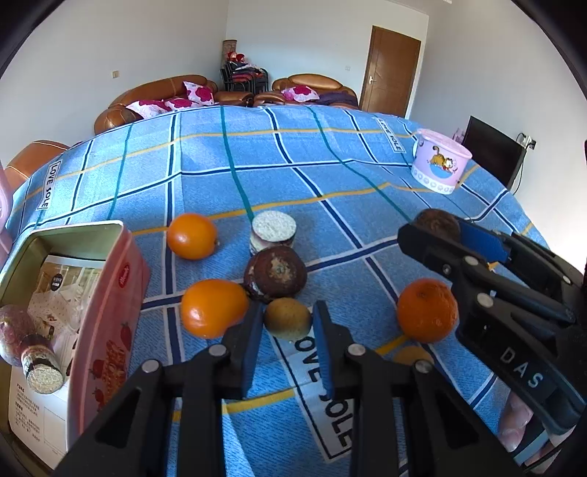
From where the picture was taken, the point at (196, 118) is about 28 cm away.
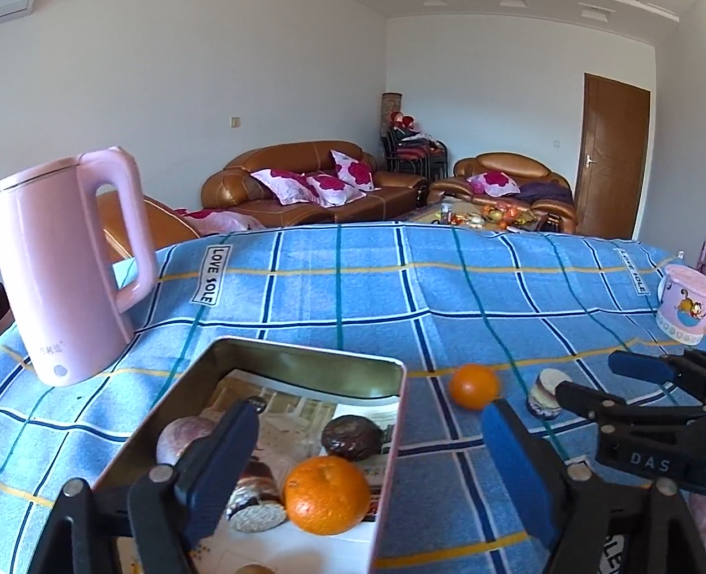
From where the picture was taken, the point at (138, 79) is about 161 cm away.
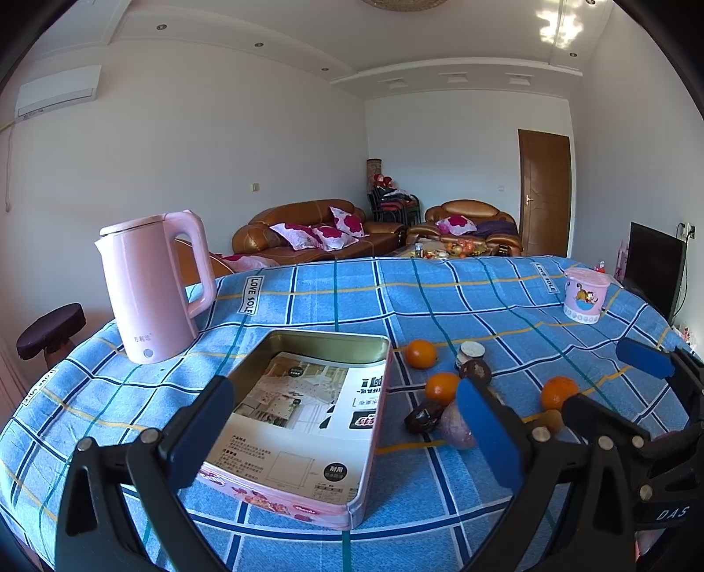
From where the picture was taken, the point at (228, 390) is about 10 cm away.
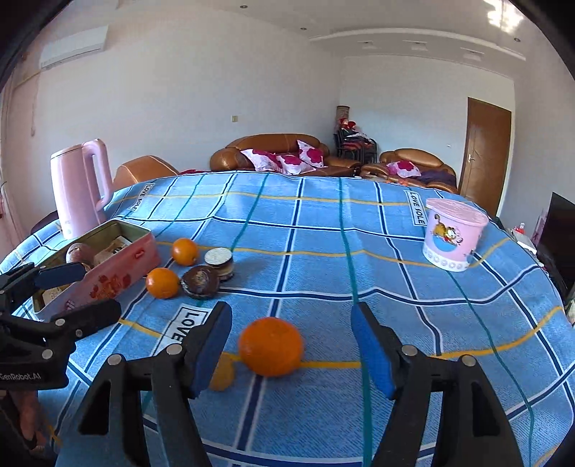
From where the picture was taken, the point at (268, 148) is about 266 cm away.
